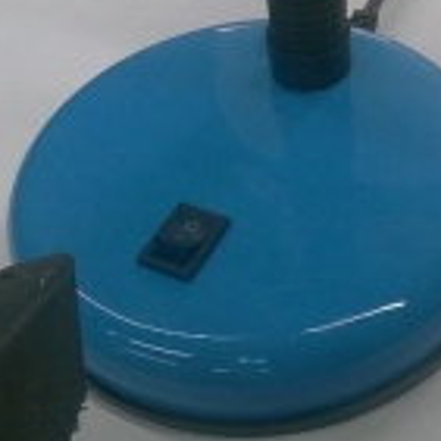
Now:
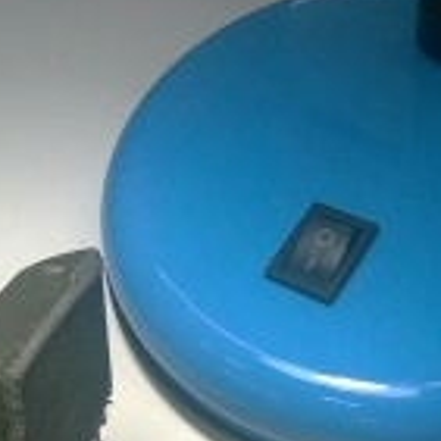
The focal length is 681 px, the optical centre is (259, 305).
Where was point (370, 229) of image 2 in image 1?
[224, 222]
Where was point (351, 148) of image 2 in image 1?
[213, 159]
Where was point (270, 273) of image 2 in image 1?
[141, 260]
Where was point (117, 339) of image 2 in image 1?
hidden
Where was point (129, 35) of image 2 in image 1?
[39, 76]
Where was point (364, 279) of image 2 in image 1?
[219, 261]
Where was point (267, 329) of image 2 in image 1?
[139, 304]
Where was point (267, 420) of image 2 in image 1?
[142, 378]
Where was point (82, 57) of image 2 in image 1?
out of view
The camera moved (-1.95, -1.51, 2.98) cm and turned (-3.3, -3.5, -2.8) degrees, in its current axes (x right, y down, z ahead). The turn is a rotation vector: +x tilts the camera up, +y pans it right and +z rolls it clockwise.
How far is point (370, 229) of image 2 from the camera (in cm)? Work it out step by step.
In image 1: (224, 222)
Lens distortion: small
With the camera's turn undone = (224, 222) rotated by (3.3, 3.5, 2.8) degrees = (271, 181)
Disparity in x = 271 - 370 = -99 px
Pixels from centre = 271 - 259 = 12 px
Depth = (focal length × move right - pixels from centre × move ahead) / disparity = (681 × (-1.95) - 12 × 2.98) / (-99) = (-1327.95 - 35.76) / (-99) = -1363.71 / (-99) = 13.8 cm
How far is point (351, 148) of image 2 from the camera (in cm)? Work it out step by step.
In image 1: (213, 159)
Lens distortion: small
With the camera's turn undone = (213, 159) rotated by (3.3, 3.5, 2.8) degrees = (263, 117)
Disparity in x = 263 - 351 = -88 px
Pixels from centre = 263 - 259 = 4 px
Depth = (focal length × move right - pixels from centre × move ahead) / disparity = (681 × (-1.95) - 4 × 2.98) / (-88) = (-1327.95 - 11.92) / (-88) = -1339.87 / (-88) = 15.2 cm
